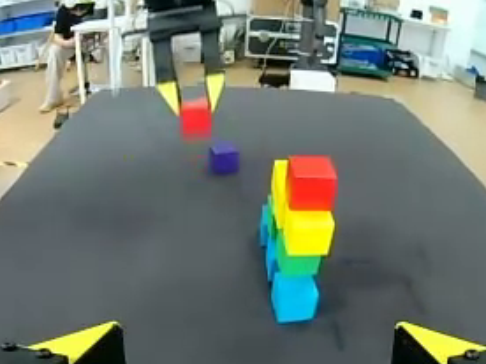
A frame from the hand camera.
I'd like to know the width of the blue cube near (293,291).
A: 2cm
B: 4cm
B: 4cm
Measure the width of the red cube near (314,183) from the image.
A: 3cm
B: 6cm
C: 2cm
A: 3cm
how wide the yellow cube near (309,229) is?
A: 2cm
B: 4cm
B: 4cm
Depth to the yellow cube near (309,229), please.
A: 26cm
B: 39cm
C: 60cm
A: 26cm
